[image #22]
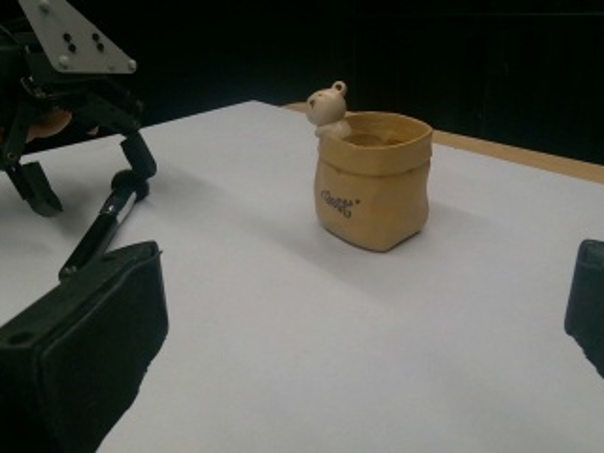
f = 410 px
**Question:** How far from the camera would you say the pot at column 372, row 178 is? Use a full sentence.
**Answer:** The depth of the pot at column 372, row 178 is 25.8 cm.

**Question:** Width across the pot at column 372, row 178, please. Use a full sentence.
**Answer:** A grasp on the pot at column 372, row 178 requires a jaw opening of about 7.5 cm.

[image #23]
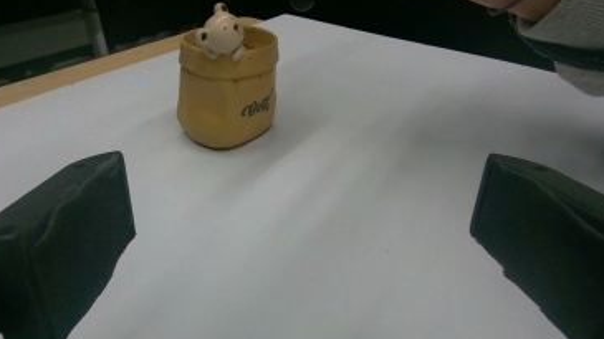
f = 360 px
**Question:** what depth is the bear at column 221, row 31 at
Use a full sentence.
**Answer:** Looking through the camera, the bear at column 221, row 31 is about 23.2 cm away.

